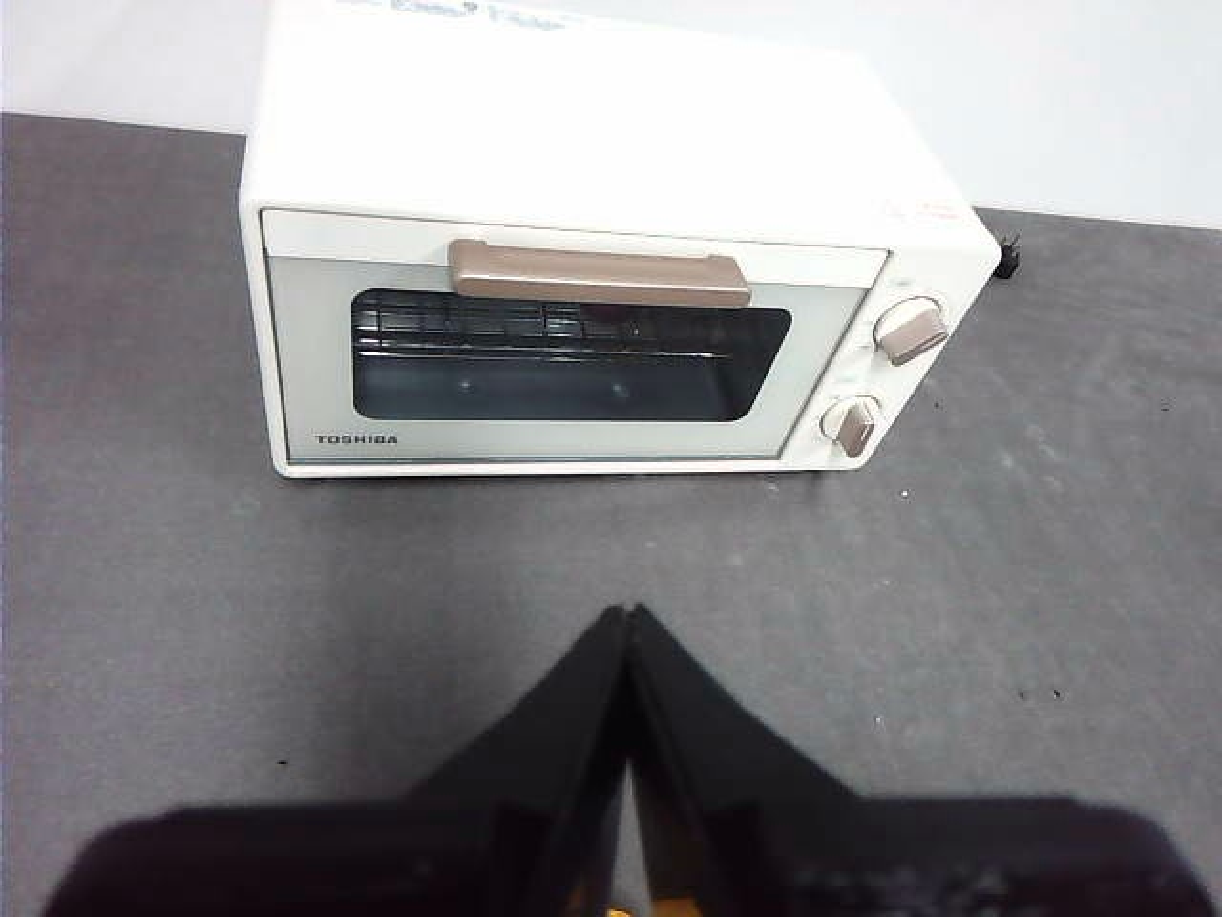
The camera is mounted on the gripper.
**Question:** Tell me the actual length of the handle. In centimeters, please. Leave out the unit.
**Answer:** 13

